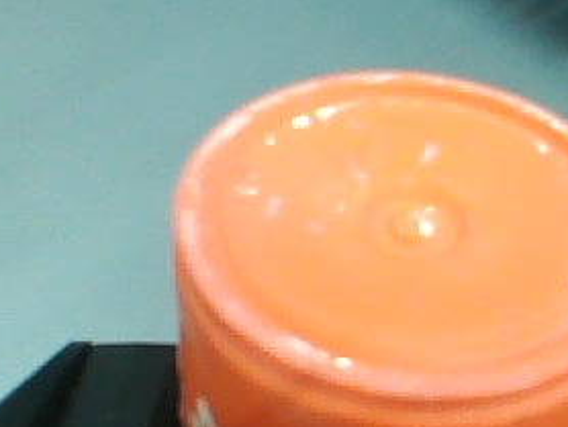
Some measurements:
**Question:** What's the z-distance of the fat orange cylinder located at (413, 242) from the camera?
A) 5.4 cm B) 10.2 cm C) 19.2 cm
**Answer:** B

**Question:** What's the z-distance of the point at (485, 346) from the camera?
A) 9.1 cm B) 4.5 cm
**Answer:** A

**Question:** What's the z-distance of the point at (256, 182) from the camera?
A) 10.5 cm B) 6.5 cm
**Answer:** A

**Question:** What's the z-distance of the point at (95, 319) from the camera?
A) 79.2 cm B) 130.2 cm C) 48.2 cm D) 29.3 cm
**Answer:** B

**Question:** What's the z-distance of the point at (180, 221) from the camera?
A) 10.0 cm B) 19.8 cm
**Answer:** A

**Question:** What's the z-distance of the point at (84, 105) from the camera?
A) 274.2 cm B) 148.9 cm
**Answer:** B

